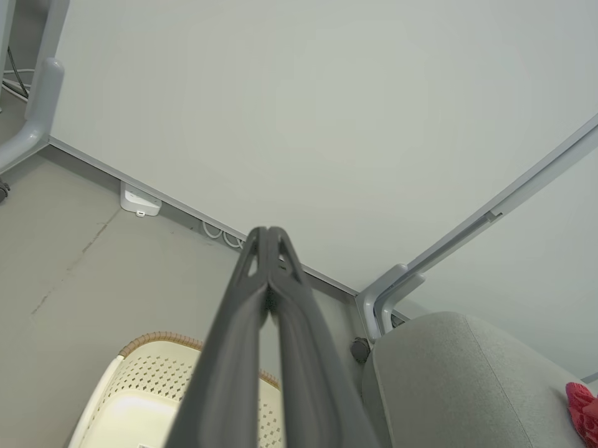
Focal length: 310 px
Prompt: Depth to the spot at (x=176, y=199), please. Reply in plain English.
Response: Estimated at 73.9 cm.

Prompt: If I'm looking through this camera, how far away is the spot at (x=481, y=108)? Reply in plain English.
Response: Around 64.8 cm.

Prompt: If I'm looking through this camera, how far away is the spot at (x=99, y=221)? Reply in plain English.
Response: It's roughly 65.3 cm from the lens.

